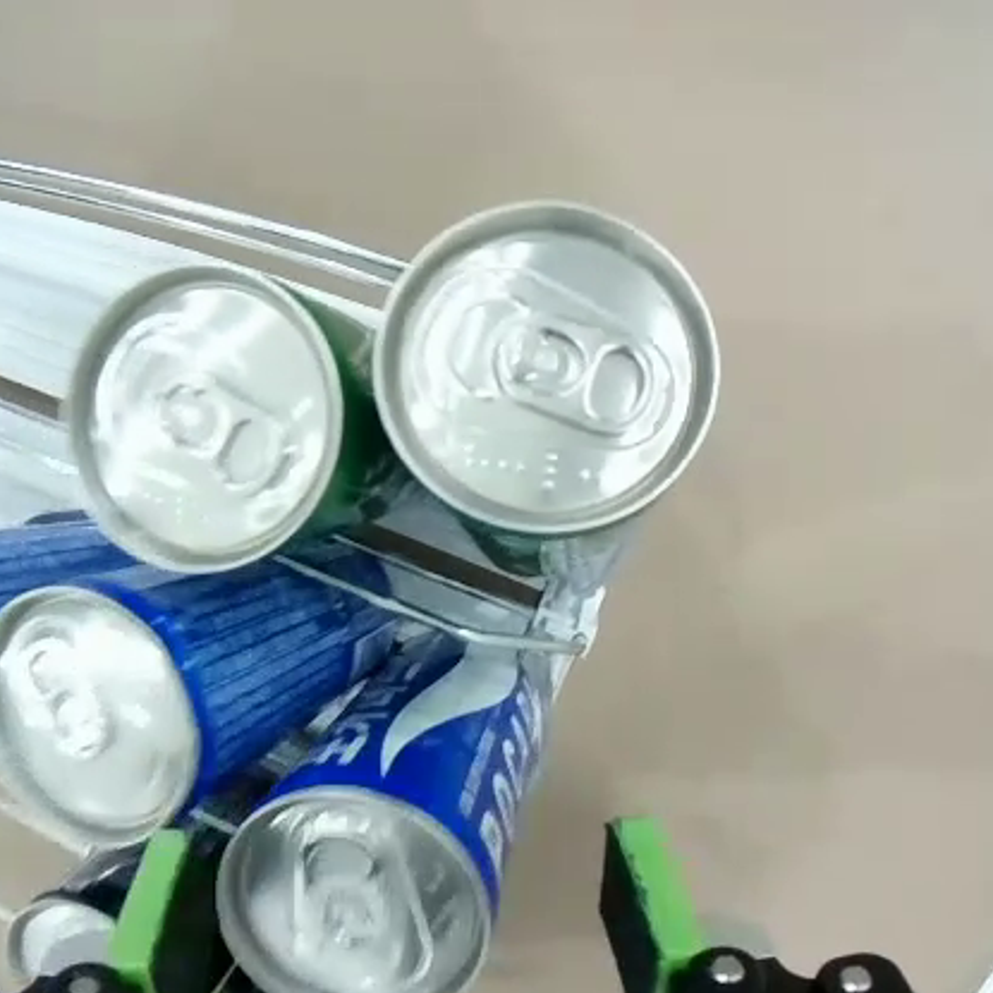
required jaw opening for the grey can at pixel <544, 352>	0.051 metres.
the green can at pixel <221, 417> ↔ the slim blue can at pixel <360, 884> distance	0.085 metres.
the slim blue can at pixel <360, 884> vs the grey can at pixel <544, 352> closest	The grey can.
